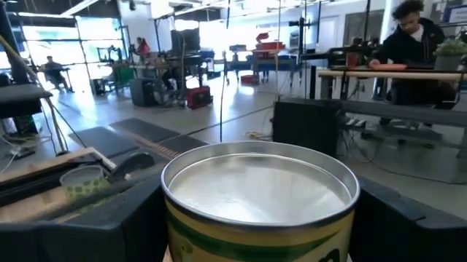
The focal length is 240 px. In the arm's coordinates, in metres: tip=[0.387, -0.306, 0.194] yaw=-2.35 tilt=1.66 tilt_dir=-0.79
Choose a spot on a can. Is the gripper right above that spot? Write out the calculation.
Can: pixel (261, 196)
Going straight down, the gripper lands at: (255, 173)
Error right in the image ≈ 0.002 m
Error up in the image ≈ -0.013 m
Image right, in the arm's axes = (cos(yaw), sin(yaw)) = (cos(-2.35), sin(-2.35)) = (-0.703, -0.711)
Image up, in the arm's axes = (-sin(yaw), cos(yaw)) = (0.711, -0.703)
Move = error right × image right + error up × image up = 0.002 × (-0.703, -0.711) + (-0.013) × (0.711, -0.703) = (-0.011, 0.008) m
Target = tip + move = (0.387, -0.306) + (-0.011, 0.008) = (0.376, -0.298) m
Length of the move = √((-0.011)² + 0.008²) = 0.014 m
Lined up (within 0.02 m)? 0.014 < 0.02, so yes
